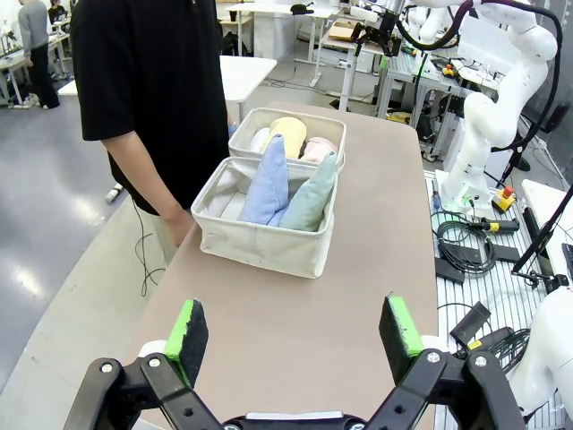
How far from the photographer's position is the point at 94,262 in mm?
1717

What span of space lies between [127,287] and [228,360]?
133.2 cm

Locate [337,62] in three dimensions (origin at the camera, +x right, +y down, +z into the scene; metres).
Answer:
(0.729, -2.133, 4.066)

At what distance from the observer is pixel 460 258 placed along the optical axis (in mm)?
906

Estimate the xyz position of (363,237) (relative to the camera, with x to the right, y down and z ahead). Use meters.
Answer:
(0.193, 0.049, 0.775)

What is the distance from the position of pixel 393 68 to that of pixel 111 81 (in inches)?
85.17

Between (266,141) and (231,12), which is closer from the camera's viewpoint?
(266,141)

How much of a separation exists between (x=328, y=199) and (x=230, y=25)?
3670 mm

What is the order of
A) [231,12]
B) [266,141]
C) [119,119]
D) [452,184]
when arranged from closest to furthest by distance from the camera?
[119,119] < [266,141] < [452,184] < [231,12]

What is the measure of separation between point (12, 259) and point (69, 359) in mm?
988

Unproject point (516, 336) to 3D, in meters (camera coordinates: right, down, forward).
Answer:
(0.634, 0.324, 0.685)

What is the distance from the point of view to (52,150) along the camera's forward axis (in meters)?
2.538

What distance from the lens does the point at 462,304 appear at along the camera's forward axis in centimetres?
80.8

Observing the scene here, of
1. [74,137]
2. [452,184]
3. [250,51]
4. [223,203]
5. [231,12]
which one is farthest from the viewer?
[250,51]

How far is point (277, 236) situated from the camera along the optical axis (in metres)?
0.613

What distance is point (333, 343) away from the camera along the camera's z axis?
582 mm

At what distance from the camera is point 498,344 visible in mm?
681

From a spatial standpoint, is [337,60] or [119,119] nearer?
[119,119]

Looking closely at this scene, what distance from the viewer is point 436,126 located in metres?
2.528

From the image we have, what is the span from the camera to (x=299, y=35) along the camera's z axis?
4535 mm

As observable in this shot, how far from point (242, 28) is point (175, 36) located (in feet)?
11.562

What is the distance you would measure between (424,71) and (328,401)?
94.77 inches

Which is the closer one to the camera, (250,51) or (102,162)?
(102,162)
